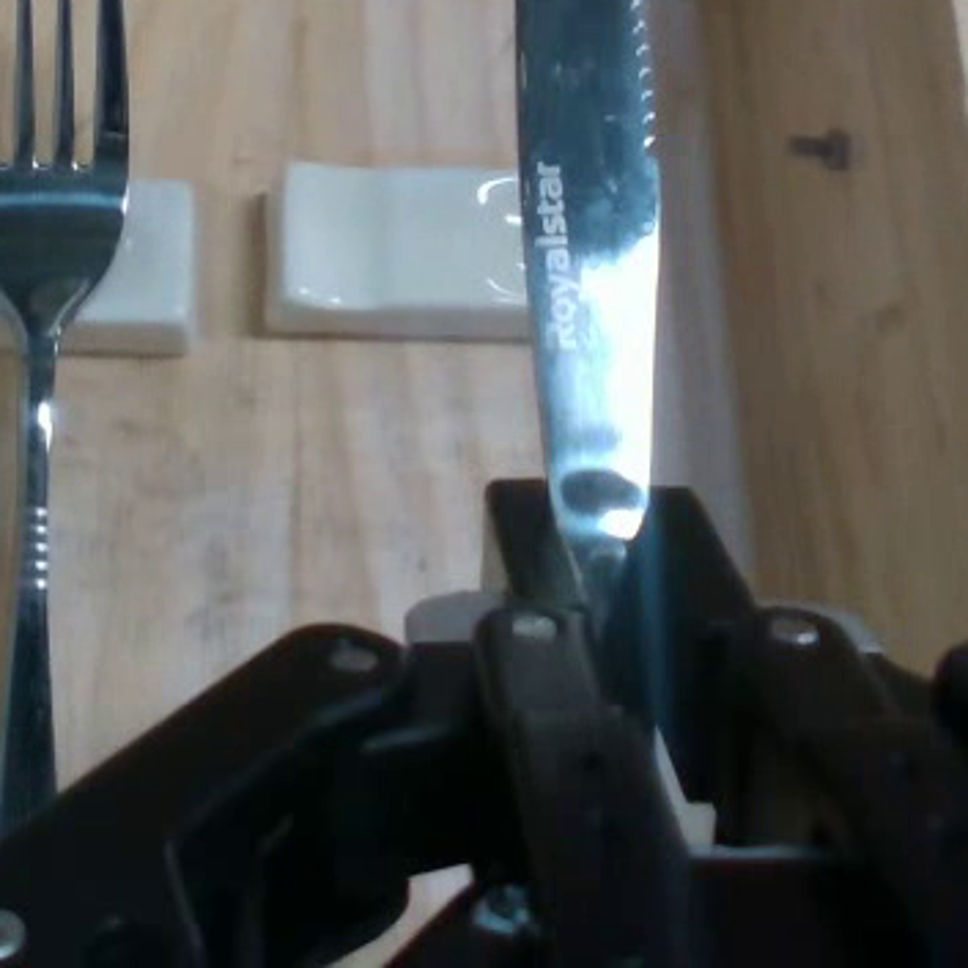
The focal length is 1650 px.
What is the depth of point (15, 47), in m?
0.34
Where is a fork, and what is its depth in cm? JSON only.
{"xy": [39, 220], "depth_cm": 31.9}
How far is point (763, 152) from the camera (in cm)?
34.9
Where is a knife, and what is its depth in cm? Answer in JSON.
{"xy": [588, 171], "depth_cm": 18.0}
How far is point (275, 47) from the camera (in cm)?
36.1
